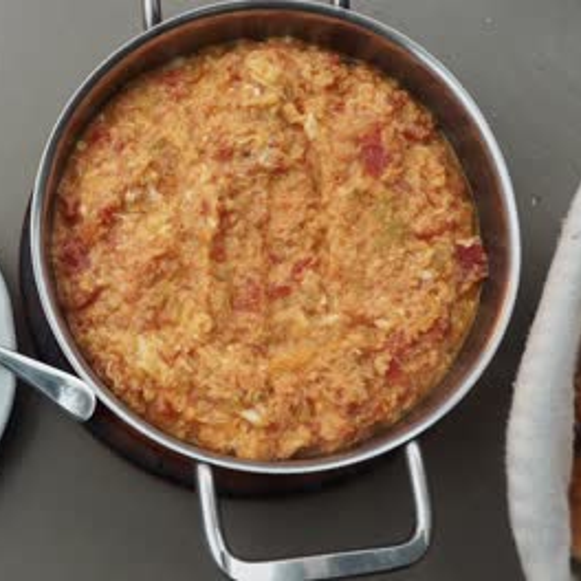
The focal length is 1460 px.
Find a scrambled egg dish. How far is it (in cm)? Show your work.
Position in the image: (267, 249)
Opposite edges: (64, 174), (469, 324)
Size in the image = √((469 − 64)² + (324 − 174)²) = 432 px
Actual size ≈ 16.4 cm
Distance = focal length × actual size / size in the image = 1460 × 16.4 / 432 = 55.4 cm
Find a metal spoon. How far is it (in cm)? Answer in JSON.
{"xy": [1, 355], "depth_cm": 56.4}
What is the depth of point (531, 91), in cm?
65.7
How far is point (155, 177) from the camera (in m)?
0.554
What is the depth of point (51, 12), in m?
0.650
